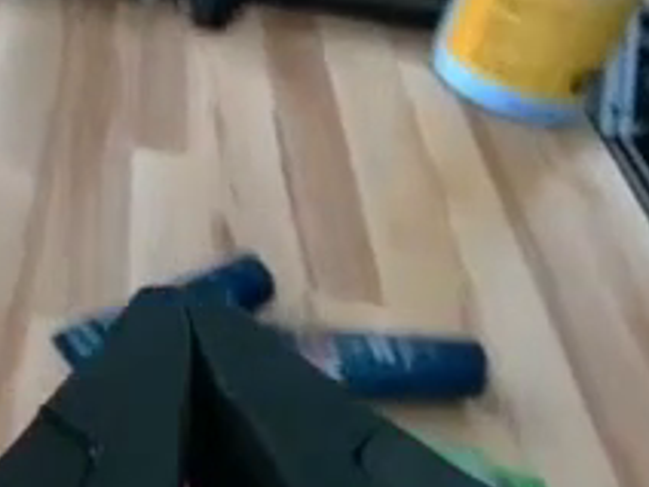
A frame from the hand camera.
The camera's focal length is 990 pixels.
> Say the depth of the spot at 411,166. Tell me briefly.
That's 65 centimeters.
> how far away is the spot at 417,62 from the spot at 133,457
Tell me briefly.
I'd say 71 centimeters.
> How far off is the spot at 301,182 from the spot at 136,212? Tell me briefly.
My estimate is 11 centimeters.
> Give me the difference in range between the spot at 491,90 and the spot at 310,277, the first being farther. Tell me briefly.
Close to 18 centimeters.
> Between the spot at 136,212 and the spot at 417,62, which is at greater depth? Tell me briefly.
The spot at 417,62 is further.
